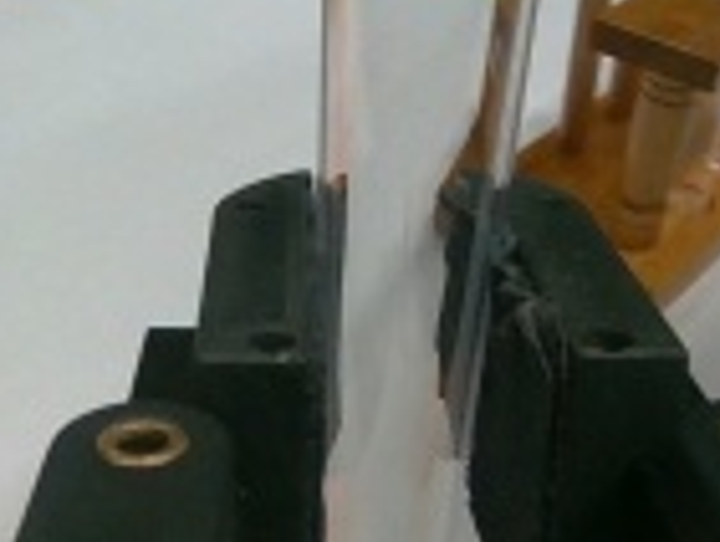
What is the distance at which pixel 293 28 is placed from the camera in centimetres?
45.2

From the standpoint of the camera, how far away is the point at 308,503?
0.082m

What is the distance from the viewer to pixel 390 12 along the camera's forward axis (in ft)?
0.209

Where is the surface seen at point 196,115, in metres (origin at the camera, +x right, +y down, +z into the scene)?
(-0.060, -0.056, 0.398)

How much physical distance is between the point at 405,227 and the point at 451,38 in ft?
0.044

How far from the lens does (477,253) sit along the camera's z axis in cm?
7.5

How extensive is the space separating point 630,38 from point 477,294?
0.221 m

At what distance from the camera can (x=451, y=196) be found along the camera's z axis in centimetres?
7.1

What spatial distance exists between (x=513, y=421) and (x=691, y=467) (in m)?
0.015

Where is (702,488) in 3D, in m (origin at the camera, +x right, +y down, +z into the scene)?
(0.021, 0.013, 0.070)

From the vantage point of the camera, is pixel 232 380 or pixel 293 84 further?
pixel 293 84

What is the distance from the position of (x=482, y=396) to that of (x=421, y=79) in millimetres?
31

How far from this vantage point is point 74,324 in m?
0.310

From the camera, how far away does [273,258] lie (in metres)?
0.089

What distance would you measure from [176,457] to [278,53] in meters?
0.377

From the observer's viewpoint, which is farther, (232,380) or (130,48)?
(130,48)

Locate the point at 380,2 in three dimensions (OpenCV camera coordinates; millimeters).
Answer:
(1, -15, 63)

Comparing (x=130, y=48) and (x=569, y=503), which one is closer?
(x=569, y=503)

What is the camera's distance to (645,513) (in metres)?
0.079

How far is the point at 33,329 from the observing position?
0.307 meters
